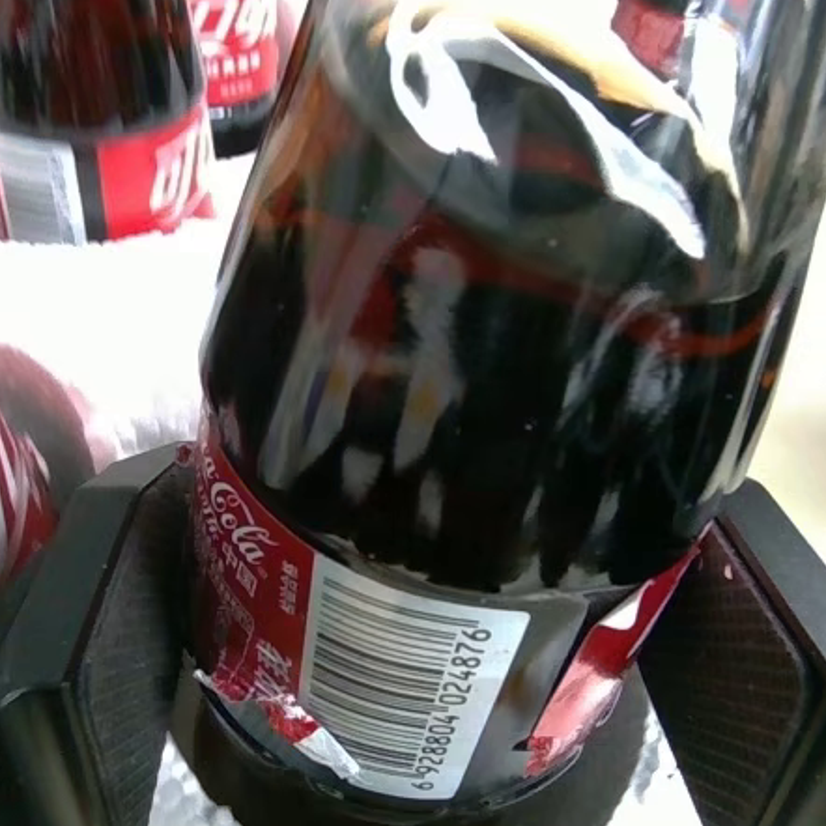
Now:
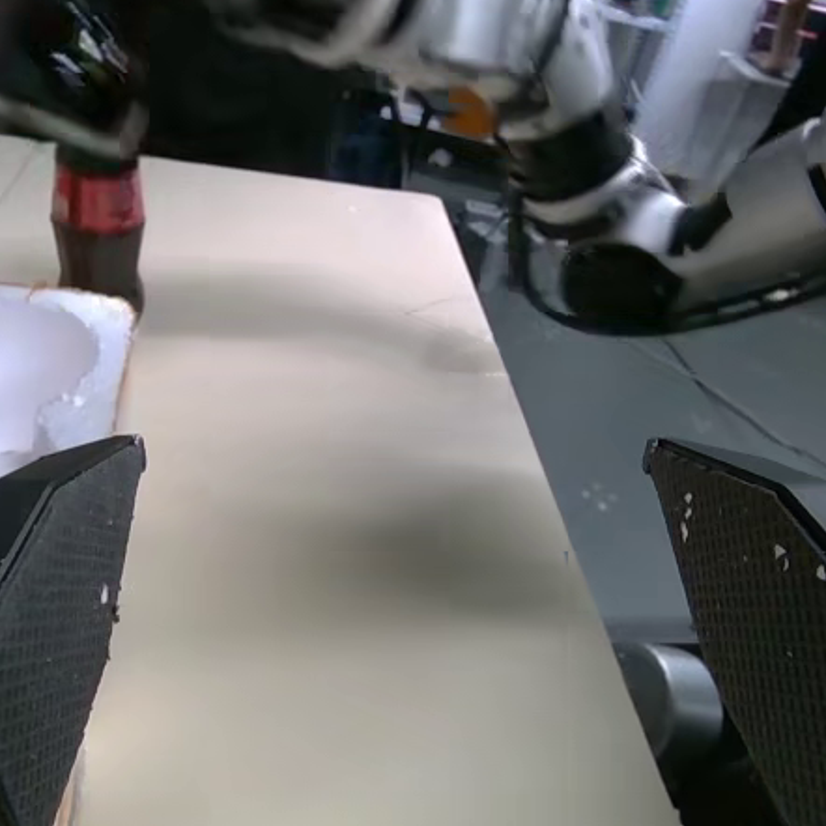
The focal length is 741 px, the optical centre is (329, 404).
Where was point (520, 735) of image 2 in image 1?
out of view
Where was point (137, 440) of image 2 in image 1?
moved
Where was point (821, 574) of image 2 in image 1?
on the gripper
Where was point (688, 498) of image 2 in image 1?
on the gripper
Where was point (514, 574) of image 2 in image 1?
out of view
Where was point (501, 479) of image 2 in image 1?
out of view
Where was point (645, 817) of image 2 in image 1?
out of view
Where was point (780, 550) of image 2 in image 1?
on the gripper
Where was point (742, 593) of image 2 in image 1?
on the gripper
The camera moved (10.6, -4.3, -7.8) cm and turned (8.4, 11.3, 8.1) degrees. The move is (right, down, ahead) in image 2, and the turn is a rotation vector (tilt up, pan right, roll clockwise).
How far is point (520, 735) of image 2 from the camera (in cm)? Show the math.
Match in image 1: out of view, so can't triangulate
Depth ≈ 30.5 cm
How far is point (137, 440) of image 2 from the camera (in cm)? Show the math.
Match in image 1: it moved, so can't triangulate
Depth ≈ 10.0 cm
